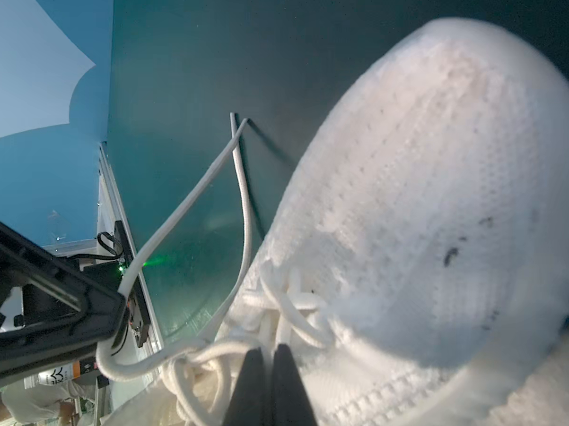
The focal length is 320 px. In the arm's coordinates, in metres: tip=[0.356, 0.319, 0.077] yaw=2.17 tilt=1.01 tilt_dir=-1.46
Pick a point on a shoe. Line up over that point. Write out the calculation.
Shoe: pixel (415, 274)
Spot straight below the gripper: (313, 339)
Error right in the image ≈ 0.029 m
Error up in the image ≈ 0.027 m
Image right, in the arm's axes = (cos(yaw), sin(yaw)) = (cos(2.17), sin(2.17)) = (-0.564, 0.826)
Image up, in the arm's axes = (-sin(yaw), cos(yaw)) = (-0.826, -0.564)
Move = error right · image right + error up · image up = 0.029 · (-0.564, 0.826) + 0.027 · (-0.826, -0.564) = (-0.039, 0.009) m
New position = tip + move = (0.356, 0.319) + (-0.039, 0.009) = (0.317, 0.328) m
Length of the move = √((-0.039)² + 0.009²) = 0.040 m
Lined up before the move (within 0.02 m)? 0.040 ≥ 0.02, so no
